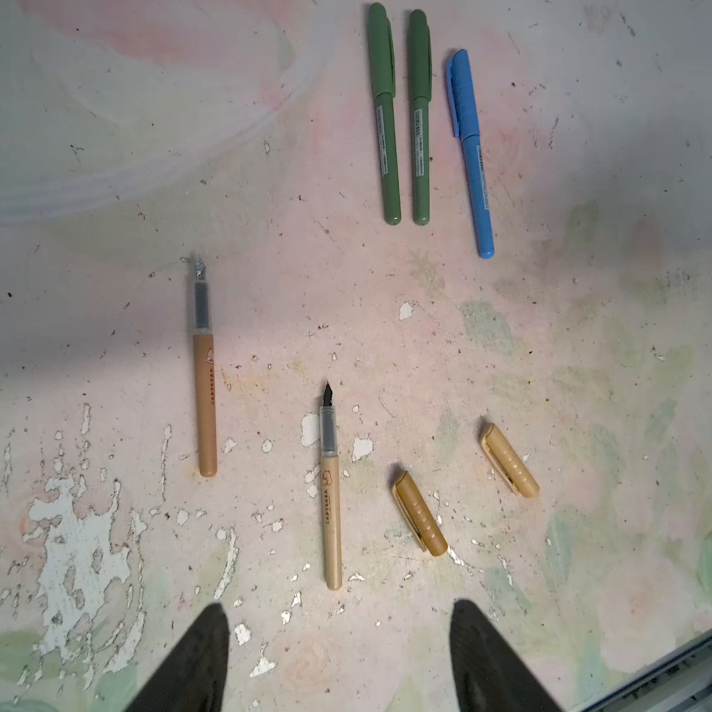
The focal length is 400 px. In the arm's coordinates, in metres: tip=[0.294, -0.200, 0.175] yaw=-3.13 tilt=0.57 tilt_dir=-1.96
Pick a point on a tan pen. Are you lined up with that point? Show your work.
Tan pen: pixel (203, 332)
Going straight down, the gripper lands at: (267, 490)
Gap right in the image ≈ -0.041 m
Gap up in the image ≈ 0.091 m
Image right, in the arm's axes = (cos(yaw), sin(yaw)) = (cos(-3.13), sin(-3.13)) = (-1.000, -0.012)
Image up, in the arm's axes = (-sin(yaw), cos(yaw)) = (0.012, -1.000)
Move = gap right × image right + gap up × image up = -0.041 × (-1.000, -0.012) + 0.091 × (0.012, -1.000) = (0.042, -0.091) m
Target = tip + move = (0.294, -0.200) + (0.042, -0.091) = (0.336, -0.291) m
Length of the move = √(0.042² + (-0.091)²) = 0.100 m
Lined up (within 0.02 m)? 0.100 ≥ 0.02, so no
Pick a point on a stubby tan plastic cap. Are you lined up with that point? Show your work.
Stubby tan plastic cap: pixel (504, 458)
Going straight down, the gripper lands at: (267, 490)
Gap right in the image ≈ 0.164 m
Gap up in the image ≈ 0.016 m
Image right, in the arm's axes = (cos(yaw), sin(yaw)) = (cos(-3.13), sin(-3.13)) = (-1.000, -0.012)
Image up, in the arm's axes = (-sin(yaw), cos(yaw)) = (0.012, -1.000)
Move = gap right × image right + gap up × image up = 0.164 × (-1.000, -0.012) + 0.016 × (0.012, -1.000) = (-0.164, -0.018) m
Target = tip + move = (0.294, -0.200) + (-0.164, -0.018) = (0.130, -0.218) m
Length of the move = √((-0.164)² + (-0.018)²) = 0.165 m
Lined up (within 0.02 m)? 0.165 ≥ 0.02, so no
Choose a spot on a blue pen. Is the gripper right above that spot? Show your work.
Blue pen: pixel (460, 85)
Going straight down, the gripper lands at: (267, 490)
Gap right in the image ≈ 0.132 m
Gap up in the image ≈ 0.265 m
Image right, in the arm's axes = (cos(yaw), sin(yaw)) = (cos(-3.13), sin(-3.13)) = (-1.000, -0.012)
Image up, in the arm's axes = (-sin(yaw), cos(yaw)) = (0.012, -1.000)
Move = gap right × image right + gap up × image up = 0.132 × (-1.000, -0.012) + 0.265 × (0.012, -1.000) = (-0.129, -0.267) m
Target = tip + move = (0.294, -0.200) + (-0.129, -0.267) = (0.165, -0.467) m
Length of the move = √((-0.129)² + (-0.267)²) = 0.297 m
Lined up (within 0.02 m)? 0.297 ≥ 0.02, so no
